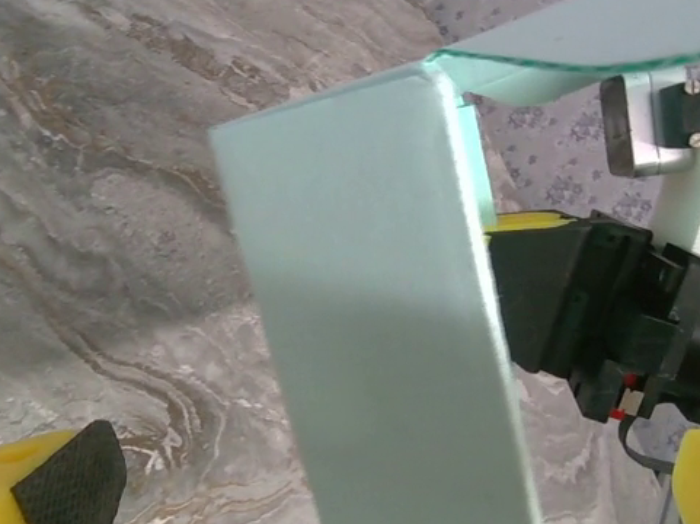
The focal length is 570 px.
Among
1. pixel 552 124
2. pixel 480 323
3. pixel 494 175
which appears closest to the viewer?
pixel 480 323

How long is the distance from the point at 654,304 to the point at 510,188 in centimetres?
50.1

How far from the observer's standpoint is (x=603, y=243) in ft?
0.668

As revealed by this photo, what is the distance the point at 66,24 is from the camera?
29.3 cm

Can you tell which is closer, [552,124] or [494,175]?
[494,175]

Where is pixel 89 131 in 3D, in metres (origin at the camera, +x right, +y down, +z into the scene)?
(-0.124, -0.062, 0.278)

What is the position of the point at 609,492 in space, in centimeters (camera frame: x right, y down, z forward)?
(24.6, 21.9, 53.1)

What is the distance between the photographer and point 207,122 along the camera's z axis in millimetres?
340

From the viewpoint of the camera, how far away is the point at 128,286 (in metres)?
0.260

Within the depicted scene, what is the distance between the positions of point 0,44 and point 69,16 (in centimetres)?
4.7

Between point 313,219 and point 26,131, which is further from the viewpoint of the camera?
point 26,131

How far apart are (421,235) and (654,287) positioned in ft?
0.474

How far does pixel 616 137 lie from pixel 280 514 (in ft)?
0.717

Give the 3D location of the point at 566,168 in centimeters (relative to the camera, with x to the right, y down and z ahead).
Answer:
(27.5, -11.9, 70.5)

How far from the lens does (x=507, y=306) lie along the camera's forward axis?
0.701ft

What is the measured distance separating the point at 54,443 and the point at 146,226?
20.6 cm

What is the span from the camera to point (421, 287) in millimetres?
94

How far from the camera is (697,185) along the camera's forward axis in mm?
200

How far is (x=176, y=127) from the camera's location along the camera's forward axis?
0.321m

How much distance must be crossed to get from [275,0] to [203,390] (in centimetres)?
32.9

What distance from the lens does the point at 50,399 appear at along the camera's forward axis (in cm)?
21.8

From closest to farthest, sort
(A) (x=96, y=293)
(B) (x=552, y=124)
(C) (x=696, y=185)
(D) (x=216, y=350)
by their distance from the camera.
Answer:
(C) (x=696, y=185), (A) (x=96, y=293), (D) (x=216, y=350), (B) (x=552, y=124)

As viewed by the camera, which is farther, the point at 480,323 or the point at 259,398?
the point at 259,398
